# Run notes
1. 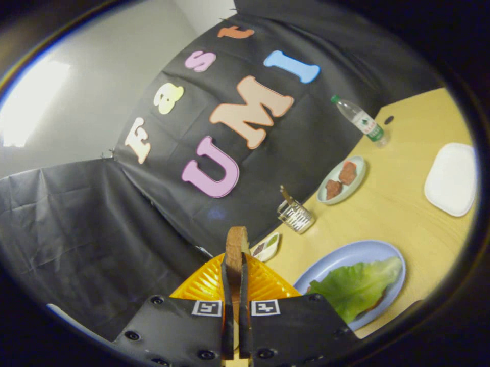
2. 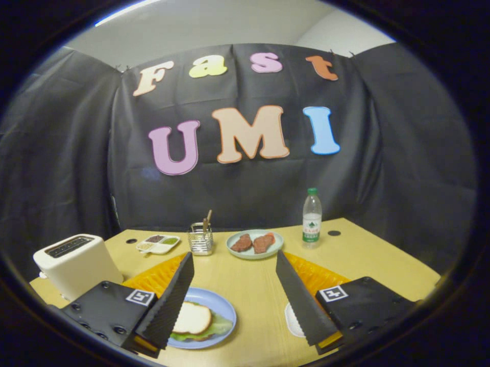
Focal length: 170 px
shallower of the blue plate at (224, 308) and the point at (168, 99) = the blue plate at (224, 308)
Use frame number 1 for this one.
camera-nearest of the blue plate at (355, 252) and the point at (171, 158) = the blue plate at (355, 252)
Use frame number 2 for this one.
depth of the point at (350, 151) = 77.4 cm
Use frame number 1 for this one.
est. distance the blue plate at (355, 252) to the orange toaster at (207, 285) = 25.3 cm
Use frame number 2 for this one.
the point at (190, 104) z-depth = 81.1 cm
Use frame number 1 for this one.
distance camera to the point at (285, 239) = 53.9 cm
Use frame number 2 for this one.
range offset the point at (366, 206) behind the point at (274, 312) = 55.4 cm
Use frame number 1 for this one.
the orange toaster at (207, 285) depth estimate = 8.4 cm
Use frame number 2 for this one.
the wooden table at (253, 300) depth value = 27.2 cm
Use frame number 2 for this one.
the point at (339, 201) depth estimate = 78.7 cm
